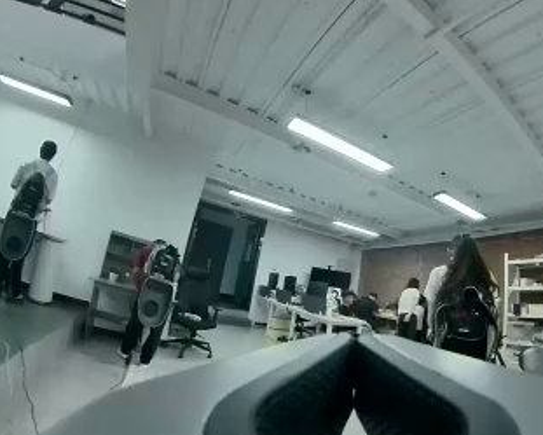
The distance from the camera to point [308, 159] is 361.2 cm.
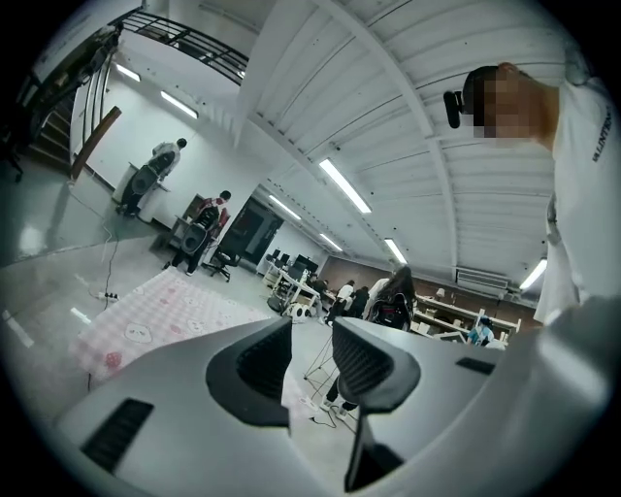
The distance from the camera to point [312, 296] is 349.0 cm.
